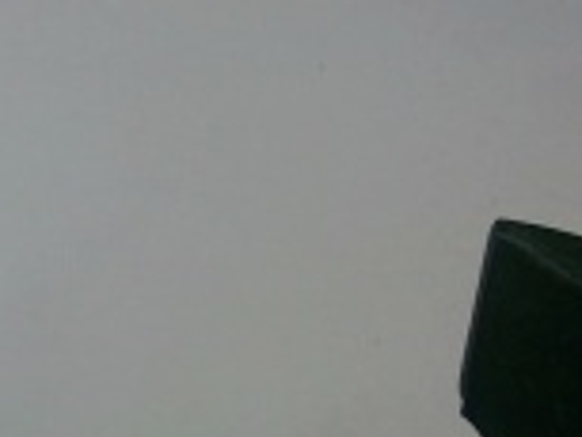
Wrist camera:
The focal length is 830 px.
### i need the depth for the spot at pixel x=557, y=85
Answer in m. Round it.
0.40 m.

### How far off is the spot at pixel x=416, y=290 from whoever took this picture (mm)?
Close to 267 mm.

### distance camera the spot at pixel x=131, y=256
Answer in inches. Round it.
Estimated at 10 in.

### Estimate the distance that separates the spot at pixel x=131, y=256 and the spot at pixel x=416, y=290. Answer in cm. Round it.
About 9 cm, straight-line.

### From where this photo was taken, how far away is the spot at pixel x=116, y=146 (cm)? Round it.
I'd say 29 cm.

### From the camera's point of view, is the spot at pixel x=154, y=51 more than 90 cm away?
No.

